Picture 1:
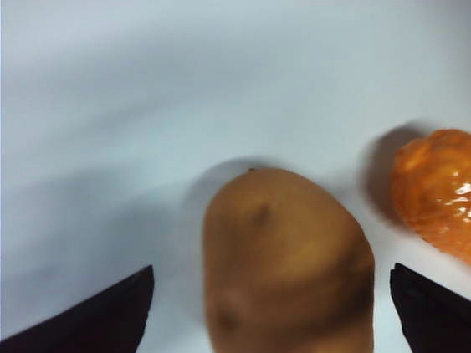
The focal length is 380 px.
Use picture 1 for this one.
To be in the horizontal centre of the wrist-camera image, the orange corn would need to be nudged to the left.
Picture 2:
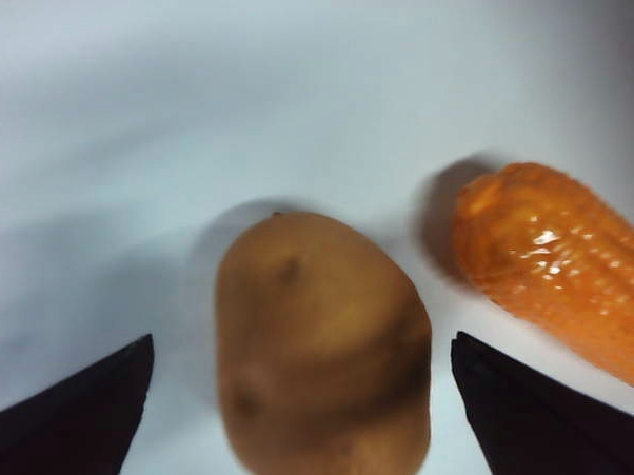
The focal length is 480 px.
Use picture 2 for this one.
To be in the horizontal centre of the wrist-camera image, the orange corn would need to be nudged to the left.
